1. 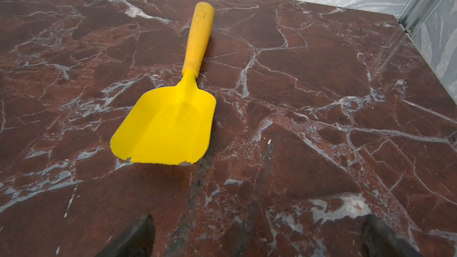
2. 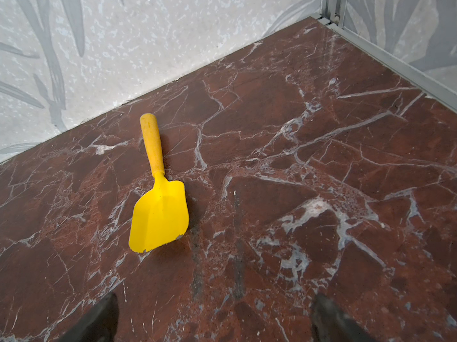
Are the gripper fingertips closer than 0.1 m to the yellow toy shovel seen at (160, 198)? no
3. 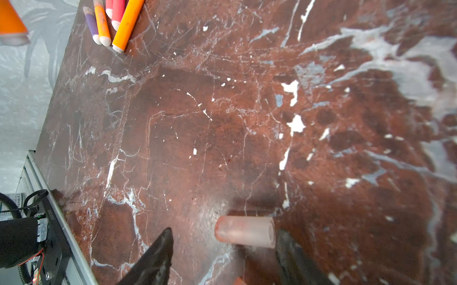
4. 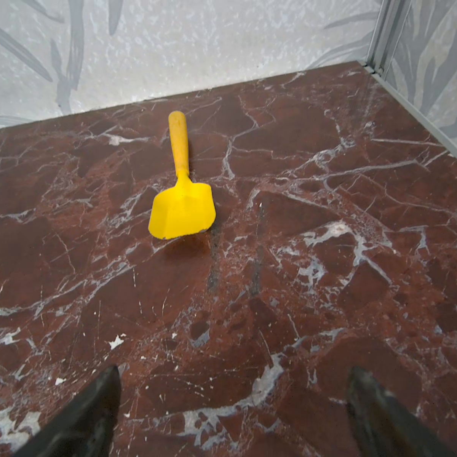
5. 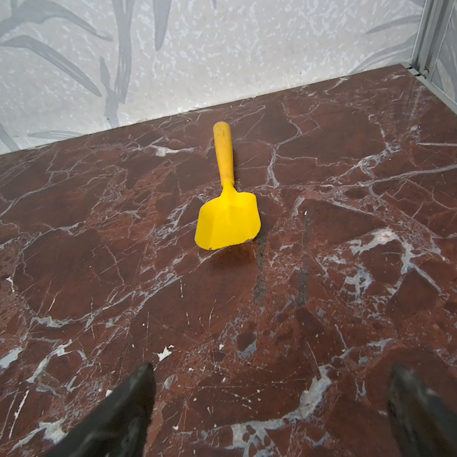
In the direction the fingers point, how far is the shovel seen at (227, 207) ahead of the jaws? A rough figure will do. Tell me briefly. About 0.23 m along the axis.
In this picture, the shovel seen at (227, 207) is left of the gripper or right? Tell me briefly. Left!
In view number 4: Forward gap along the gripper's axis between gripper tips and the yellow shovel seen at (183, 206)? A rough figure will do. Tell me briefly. Approx. 0.21 m.
